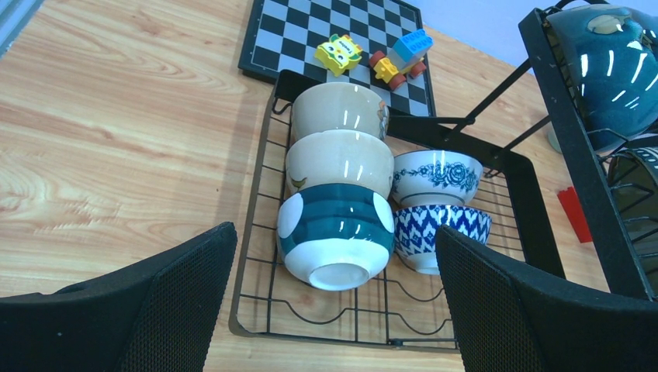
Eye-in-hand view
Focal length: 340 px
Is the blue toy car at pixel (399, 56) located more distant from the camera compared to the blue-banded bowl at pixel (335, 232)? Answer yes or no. Yes.
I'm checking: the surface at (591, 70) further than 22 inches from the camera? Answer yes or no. No.
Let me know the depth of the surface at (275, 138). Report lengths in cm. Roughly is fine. Approx. 43 centimeters.
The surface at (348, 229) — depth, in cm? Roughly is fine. Approx. 27 centimeters.
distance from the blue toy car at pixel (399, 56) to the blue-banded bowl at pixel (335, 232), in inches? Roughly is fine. Approx. 14 inches.
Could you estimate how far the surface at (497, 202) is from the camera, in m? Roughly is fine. Approx. 0.53 meters.
